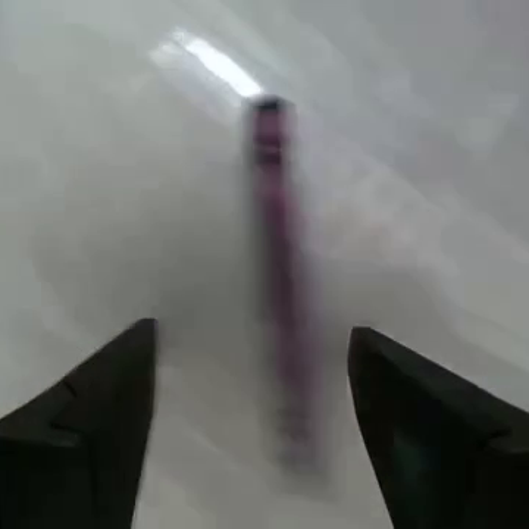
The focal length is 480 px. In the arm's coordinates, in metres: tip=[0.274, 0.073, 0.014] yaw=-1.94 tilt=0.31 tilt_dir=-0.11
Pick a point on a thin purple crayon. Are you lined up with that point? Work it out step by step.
Thin purple crayon: at (278, 265)
Spot straight below the gripper: (255, 348)
Gap right in the image ≈ 0.004 m
Gap up in the image ≈ 0.019 m
Image right, in the arm's axes = (cos(yaw), sin(yaw)) = (cos(-1.94), sin(-1.94)) = (-0.361, -0.933)
Image up, in the arm's axes = (-sin(yaw), cos(yaw)) = (0.933, -0.361)
Move = gap right × image right + gap up × image up = 0.004 × (-0.361, -0.933) + 0.019 × (0.933, -0.361) = (0.016, -0.011) m
Target = tip + move = (0.274, 0.073) + (0.016, -0.011) = (0.290, 0.062) m
Length of the move = √(0.016² + (-0.011)²) = 0.019 m
Lined up (within 0.02 m)? 0.019 < 0.02, so yes
